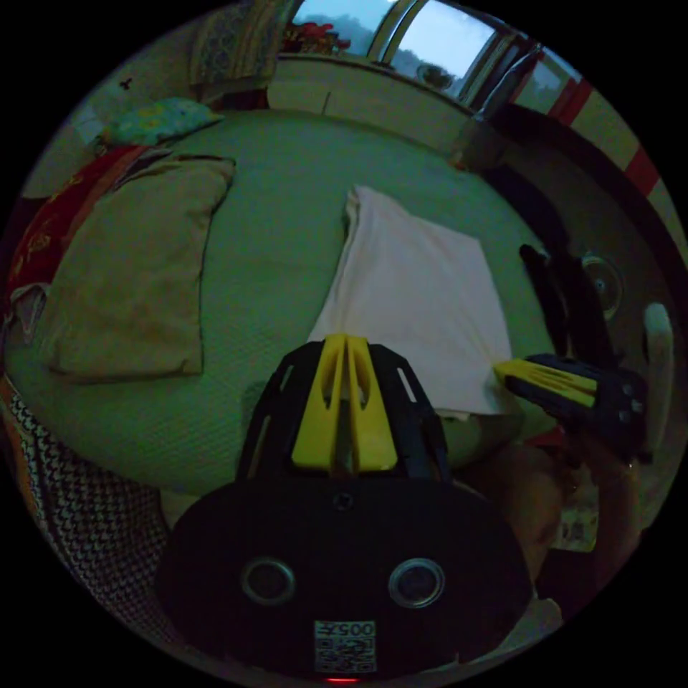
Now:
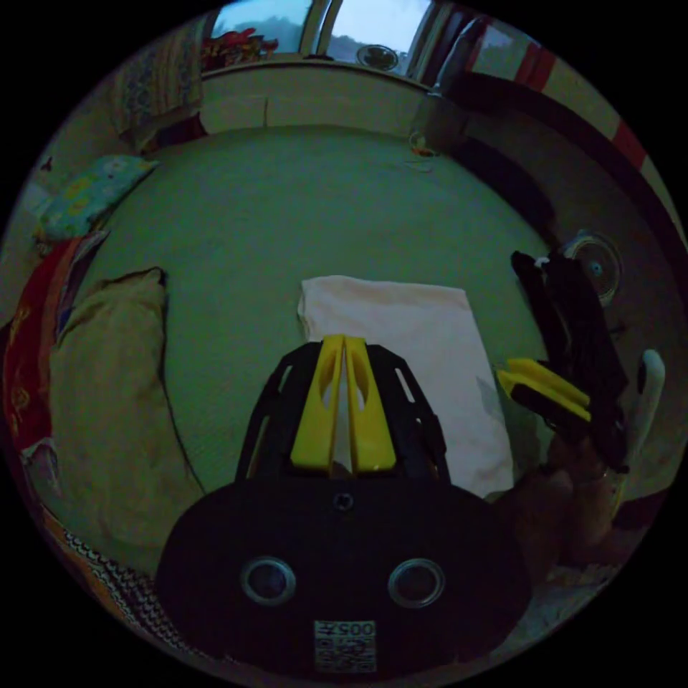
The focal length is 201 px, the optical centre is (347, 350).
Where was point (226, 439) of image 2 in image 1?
[250, 262]
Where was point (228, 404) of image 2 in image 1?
[264, 239]
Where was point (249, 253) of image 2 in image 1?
[307, 172]
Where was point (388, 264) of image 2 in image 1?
[413, 206]
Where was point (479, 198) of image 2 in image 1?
[500, 207]
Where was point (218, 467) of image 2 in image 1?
[229, 285]
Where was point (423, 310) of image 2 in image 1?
[437, 236]
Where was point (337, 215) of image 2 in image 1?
[378, 173]
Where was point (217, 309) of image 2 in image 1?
[275, 191]
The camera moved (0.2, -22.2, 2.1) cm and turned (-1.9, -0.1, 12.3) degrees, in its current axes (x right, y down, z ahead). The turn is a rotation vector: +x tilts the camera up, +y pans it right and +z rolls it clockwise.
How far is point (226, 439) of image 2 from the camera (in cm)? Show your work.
In image 1: (250, 262)
Lens distortion: too large to triangulate
Depth by eye ≈ 22.7 cm
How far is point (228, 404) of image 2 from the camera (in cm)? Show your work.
In image 1: (264, 239)
Lens distortion: too large to triangulate
Depth by eye ≈ 24.1 cm
